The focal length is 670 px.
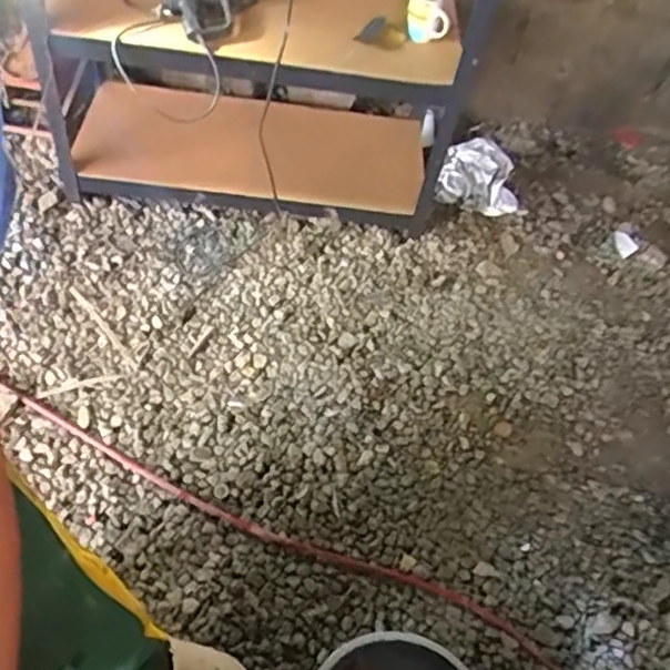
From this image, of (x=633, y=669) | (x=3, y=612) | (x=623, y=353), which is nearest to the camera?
(x=3, y=612)

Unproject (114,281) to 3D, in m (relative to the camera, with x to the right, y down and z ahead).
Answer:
(-0.532, -0.130, 1.624)

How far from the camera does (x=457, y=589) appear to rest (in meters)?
1.253

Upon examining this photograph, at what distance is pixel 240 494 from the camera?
52.79 inches

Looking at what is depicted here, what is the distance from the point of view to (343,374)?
1.529m

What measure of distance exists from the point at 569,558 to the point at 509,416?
317mm

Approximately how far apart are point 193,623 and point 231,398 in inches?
17.92

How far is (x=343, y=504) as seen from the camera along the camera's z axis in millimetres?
1332

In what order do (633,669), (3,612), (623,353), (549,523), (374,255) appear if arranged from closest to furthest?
(3,612) < (633,669) < (549,523) < (623,353) < (374,255)

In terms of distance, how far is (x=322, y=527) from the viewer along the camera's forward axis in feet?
4.296

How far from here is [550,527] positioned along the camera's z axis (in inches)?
52.54

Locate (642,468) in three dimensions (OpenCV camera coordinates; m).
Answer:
(0.655, 0.284, 1.431)

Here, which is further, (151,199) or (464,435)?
(151,199)

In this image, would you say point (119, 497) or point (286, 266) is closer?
point (119, 497)

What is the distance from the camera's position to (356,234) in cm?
178.0

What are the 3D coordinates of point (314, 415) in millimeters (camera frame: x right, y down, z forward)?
(-44, 174, 1459)

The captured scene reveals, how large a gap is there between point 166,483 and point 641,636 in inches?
36.71

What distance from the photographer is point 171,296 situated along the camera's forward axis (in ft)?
5.307

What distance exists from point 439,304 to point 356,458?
0.479 meters

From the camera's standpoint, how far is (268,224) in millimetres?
1768

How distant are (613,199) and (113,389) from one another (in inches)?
55.52

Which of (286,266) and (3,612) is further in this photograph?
(286,266)

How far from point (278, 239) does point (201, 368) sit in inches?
17.34
